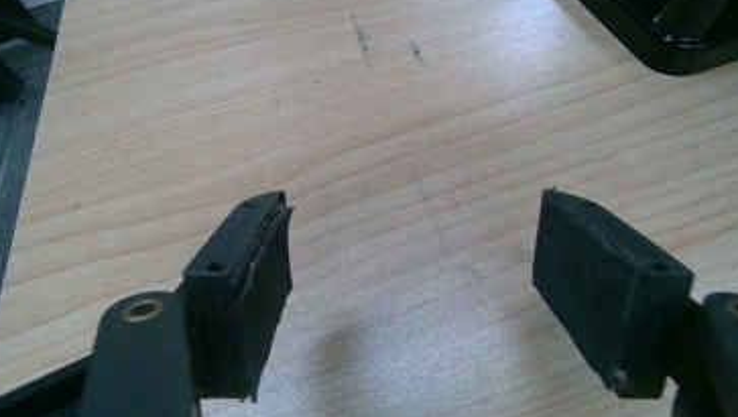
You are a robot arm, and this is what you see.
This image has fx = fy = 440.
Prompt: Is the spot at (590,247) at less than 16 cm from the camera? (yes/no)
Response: Yes

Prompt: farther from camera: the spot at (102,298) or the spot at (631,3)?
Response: The spot at (631,3)

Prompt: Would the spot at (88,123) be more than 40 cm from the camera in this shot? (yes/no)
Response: No

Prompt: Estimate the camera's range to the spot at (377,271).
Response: 13.8 cm

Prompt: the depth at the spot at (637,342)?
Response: 7.0 cm

